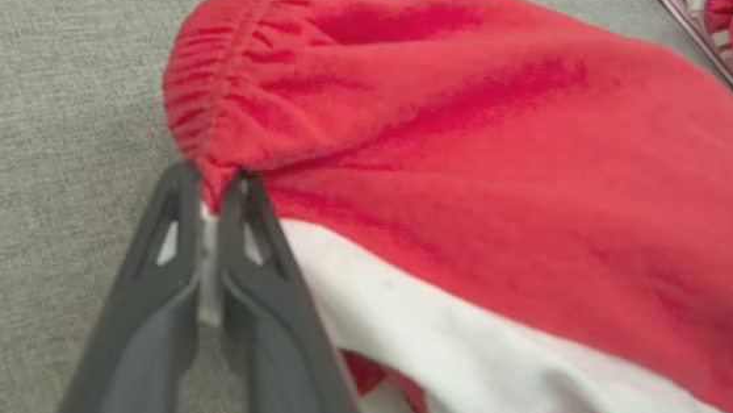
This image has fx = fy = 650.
From the camera's point of view, is the point at column 637, row 17 more than 0.8 m away? -> nope
Distance, the point at column 318, row 163 to the point at column 455, row 171? A rough figure will do. -> 0.03 m
Would you say the point at column 499, row 46 is behind the point at column 318, row 163, depth-wise, from the camera's view? -> yep
checking depth order, the point at column 652, row 19 or the point at column 47, row 108 nearer the camera? -> the point at column 47, row 108
Estimate how far from the lens the point at column 453, row 28 is. A rough figure will do. -> 0.15 m
depth from camera for the point at column 455, row 171
A rough figure will do. -> 0.13 m
